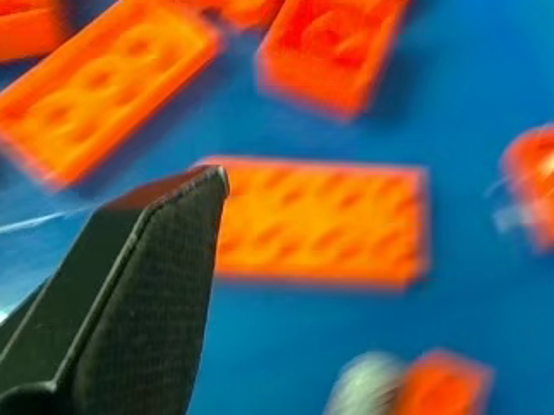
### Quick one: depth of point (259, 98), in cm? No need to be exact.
19

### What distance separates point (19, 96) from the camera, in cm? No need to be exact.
19

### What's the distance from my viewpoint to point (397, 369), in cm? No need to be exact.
16

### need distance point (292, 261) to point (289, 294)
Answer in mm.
8

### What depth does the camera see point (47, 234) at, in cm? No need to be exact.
18

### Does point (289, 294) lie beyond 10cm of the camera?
Yes.

